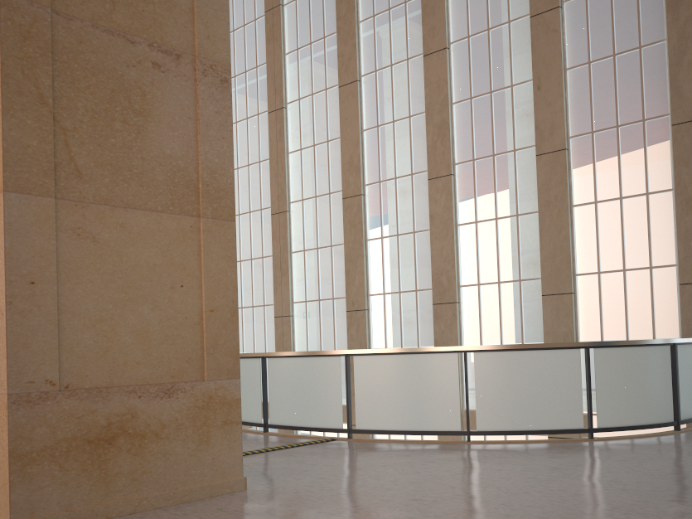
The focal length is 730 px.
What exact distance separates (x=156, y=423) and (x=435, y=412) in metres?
6.36

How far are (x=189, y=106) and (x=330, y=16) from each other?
51.9 ft

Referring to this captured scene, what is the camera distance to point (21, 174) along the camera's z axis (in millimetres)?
7701

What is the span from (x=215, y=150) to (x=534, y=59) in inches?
465

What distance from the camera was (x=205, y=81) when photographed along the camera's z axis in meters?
9.67

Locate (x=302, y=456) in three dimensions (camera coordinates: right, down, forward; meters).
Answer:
(-0.73, 3.32, 12.15)

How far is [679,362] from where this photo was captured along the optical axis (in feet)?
45.9

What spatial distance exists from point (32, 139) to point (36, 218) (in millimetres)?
831

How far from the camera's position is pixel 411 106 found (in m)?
21.6

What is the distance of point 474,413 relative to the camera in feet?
63.4

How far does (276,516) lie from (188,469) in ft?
5.06

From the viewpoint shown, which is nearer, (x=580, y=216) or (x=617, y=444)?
(x=617, y=444)

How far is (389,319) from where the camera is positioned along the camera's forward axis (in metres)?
21.6

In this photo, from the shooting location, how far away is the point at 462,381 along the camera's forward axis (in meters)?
19.7

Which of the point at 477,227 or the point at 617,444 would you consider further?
the point at 477,227

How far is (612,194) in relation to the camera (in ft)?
57.1

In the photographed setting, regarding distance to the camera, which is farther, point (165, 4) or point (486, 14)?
point (486, 14)

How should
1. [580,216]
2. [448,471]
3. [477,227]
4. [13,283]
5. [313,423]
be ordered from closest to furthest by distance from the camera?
1. [13,283]
2. [448,471]
3. [313,423]
4. [580,216]
5. [477,227]

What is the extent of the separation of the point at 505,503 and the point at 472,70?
14.6 m

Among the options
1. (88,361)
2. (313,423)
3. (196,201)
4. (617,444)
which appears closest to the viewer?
(88,361)

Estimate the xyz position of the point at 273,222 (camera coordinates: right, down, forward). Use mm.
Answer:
(-2484, -1237, 25159)

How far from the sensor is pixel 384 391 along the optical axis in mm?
13893

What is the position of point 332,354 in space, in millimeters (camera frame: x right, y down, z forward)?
(-265, 1896, 14539)
